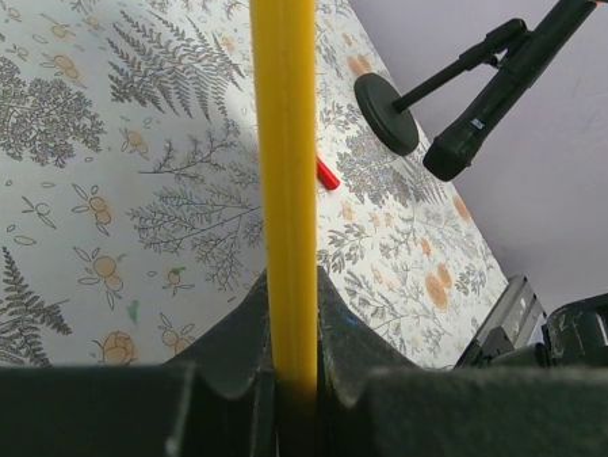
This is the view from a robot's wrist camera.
In this picture, how far from the camera is the point at (8, 175)? Use a full sentence. Answer: Looking through the camera, the point at (8, 175) is about 256 mm away.
Depth estimate for the point at (88, 56), please. Use a full sentence. Answer: The camera is separated from the point at (88, 56) by 331 mm.
Find the distance between the point at (80, 239) and the camera. Answer in a sentence. Answer: The camera's distance to the point at (80, 239) comes out to 270 mm.
Estimate the real-world distance between the point at (8, 175) and the point at (146, 326). Use a full sentence. Answer: The 3D distance between the point at (8, 175) and the point at (146, 326) comes to 101 mm.
Along the viewing direction, how far away is the point at (409, 324)? Use a full sentence. Answer: The camera is separated from the point at (409, 324) by 486 mm.
Who is nearer to the camera, the point at (80, 381) or the point at (146, 326)? Use a full sentence. Answer: From the camera's viewpoint, the closer of the point at (80, 381) and the point at (146, 326) is the point at (80, 381).
how far between the point at (409, 324) and the point at (88, 56)
Use a full sentence. Answer: The point at (409, 324) and the point at (88, 56) sit about 341 mm from each other.
Tell me the distance between the camera and the point at (37, 339). Use a full sentence. Answer: The estimated depth of the point at (37, 339) from the camera is 233 mm.
